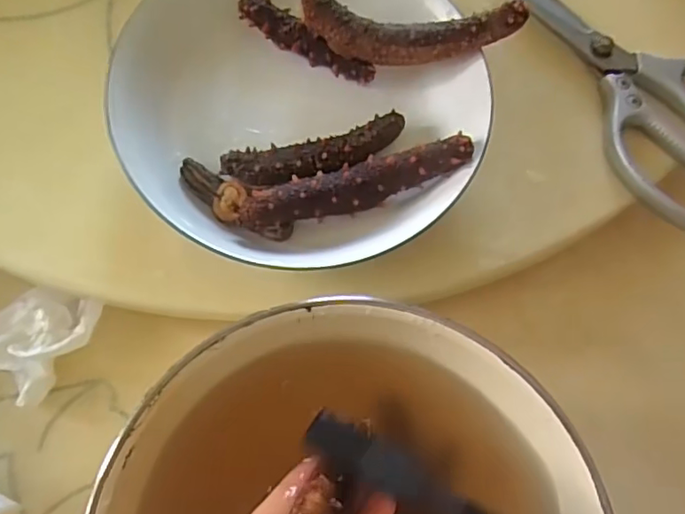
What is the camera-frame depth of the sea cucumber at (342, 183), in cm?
28.0
